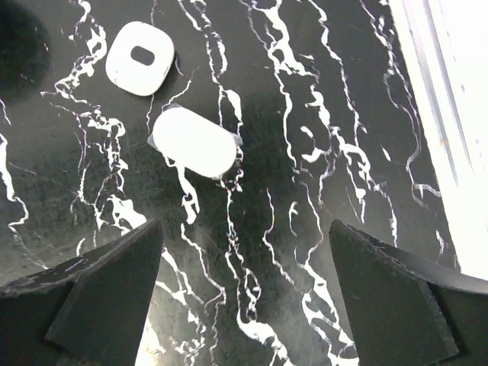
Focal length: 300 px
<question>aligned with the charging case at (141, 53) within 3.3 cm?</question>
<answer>no</answer>
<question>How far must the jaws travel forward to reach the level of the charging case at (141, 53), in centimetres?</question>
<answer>Something like 14.1 cm.</answer>
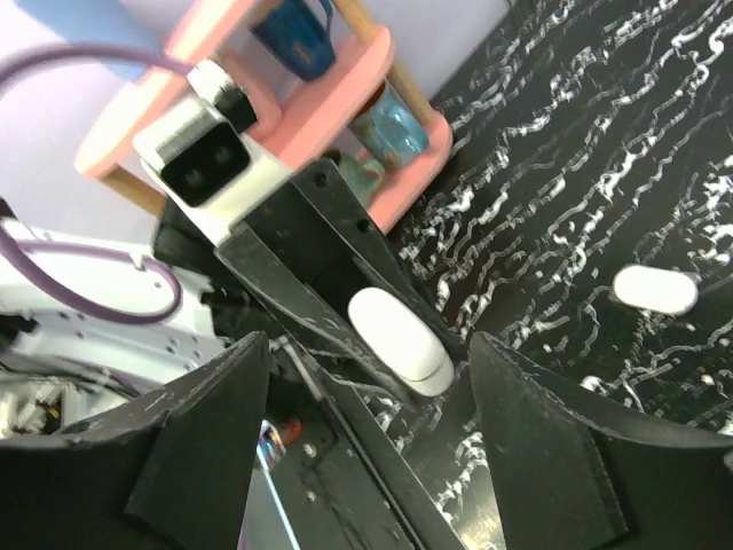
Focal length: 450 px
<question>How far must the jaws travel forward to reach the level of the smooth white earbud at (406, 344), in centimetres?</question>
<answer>Something like 1.6 cm.</answer>
